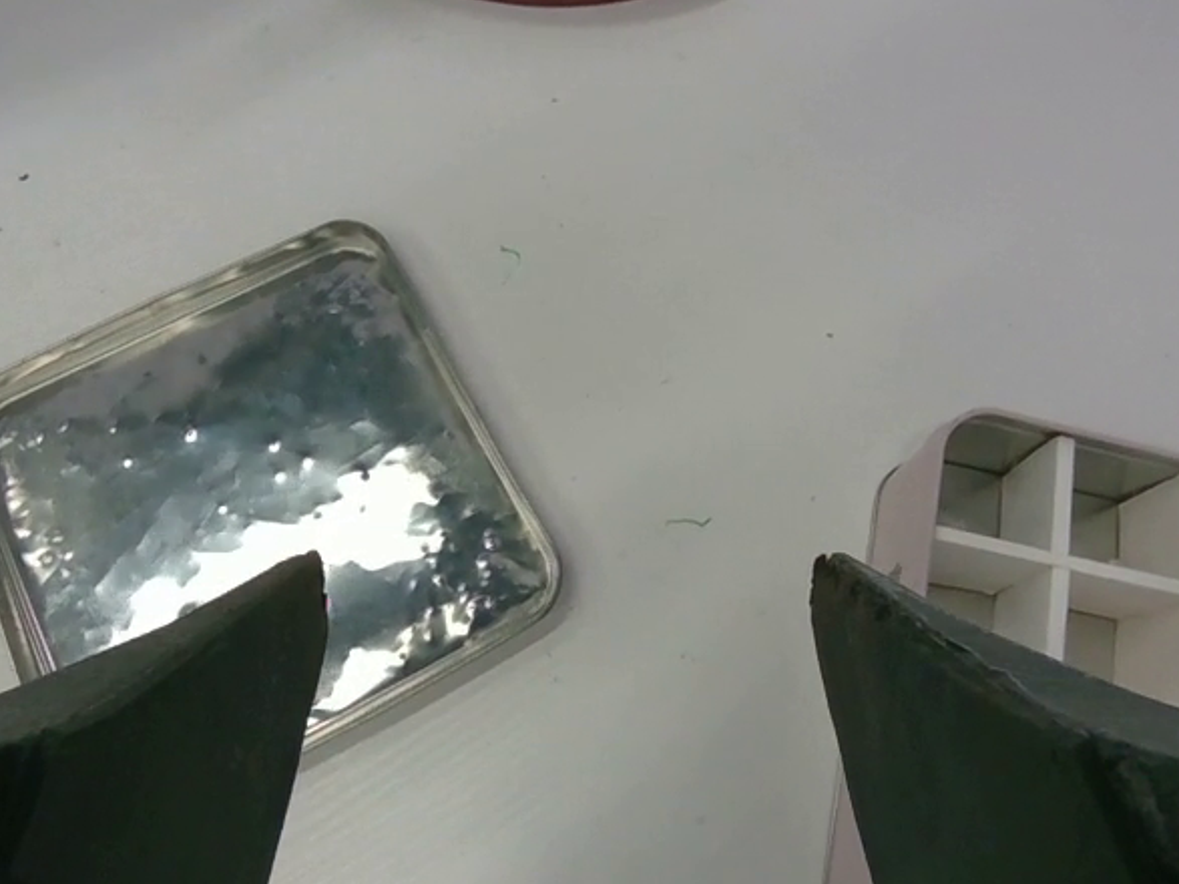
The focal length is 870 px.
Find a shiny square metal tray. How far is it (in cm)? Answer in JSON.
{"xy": [244, 430], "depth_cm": 33.6}
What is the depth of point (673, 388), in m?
0.348
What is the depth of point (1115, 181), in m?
0.382
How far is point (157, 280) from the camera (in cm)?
36.0
